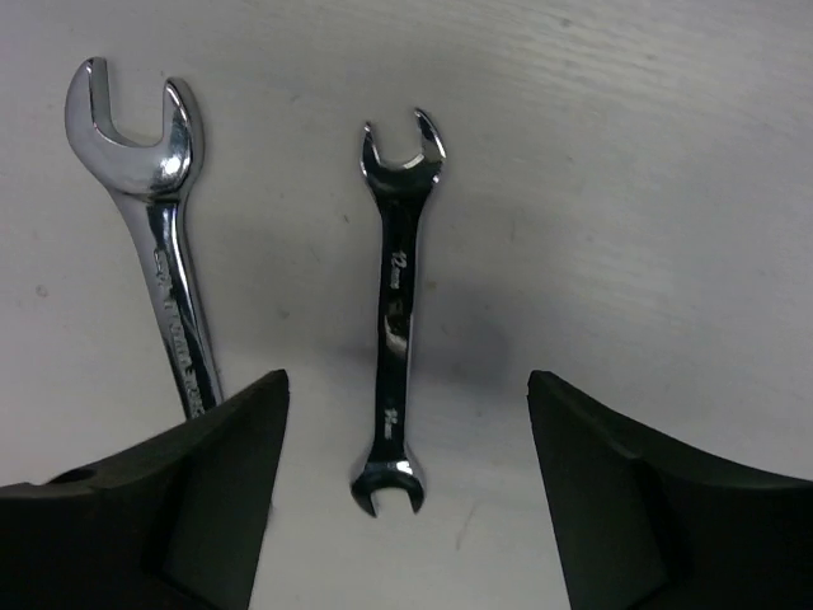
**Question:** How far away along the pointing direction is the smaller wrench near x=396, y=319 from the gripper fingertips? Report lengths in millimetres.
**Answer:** 24

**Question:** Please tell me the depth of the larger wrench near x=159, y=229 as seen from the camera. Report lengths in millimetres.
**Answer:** 157

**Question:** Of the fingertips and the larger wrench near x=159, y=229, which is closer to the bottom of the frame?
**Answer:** the fingertips

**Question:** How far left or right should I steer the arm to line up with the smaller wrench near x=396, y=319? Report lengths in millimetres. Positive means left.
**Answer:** 3

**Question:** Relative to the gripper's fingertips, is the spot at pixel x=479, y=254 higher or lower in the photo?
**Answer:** higher

